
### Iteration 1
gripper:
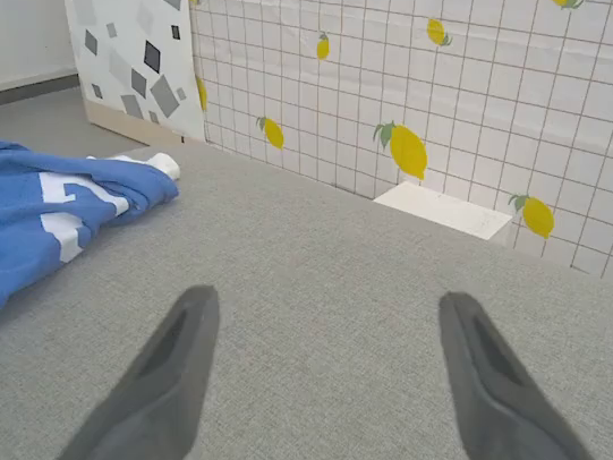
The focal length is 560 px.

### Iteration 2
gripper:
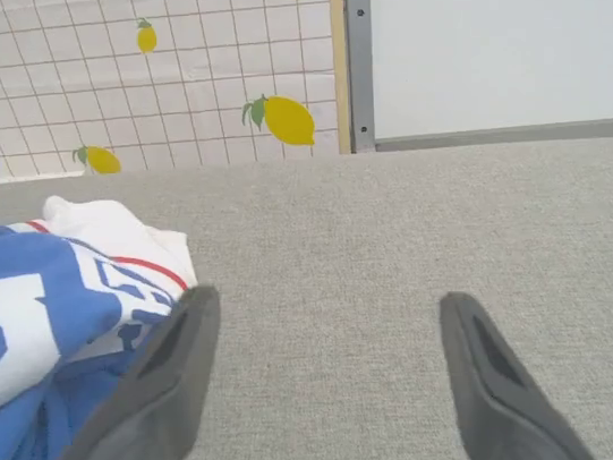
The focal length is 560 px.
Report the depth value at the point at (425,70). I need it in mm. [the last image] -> Roughly 950 mm.
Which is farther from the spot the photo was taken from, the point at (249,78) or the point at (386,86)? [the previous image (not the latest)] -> The point at (249,78) is further away.
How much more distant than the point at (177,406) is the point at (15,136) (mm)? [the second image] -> Around 783 mm deeper.
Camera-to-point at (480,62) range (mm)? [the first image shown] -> Its depth is about 805 mm.
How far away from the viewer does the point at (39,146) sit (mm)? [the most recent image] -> That's 874 mm.
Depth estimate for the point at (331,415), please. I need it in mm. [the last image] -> I'd say 217 mm.
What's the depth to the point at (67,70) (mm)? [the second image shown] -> It's 810 mm away.
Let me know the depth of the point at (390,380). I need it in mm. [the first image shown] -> Around 274 mm.
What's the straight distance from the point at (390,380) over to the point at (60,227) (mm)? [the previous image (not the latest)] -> Close to 238 mm.
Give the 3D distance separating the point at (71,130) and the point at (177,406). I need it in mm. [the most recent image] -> Around 867 mm.
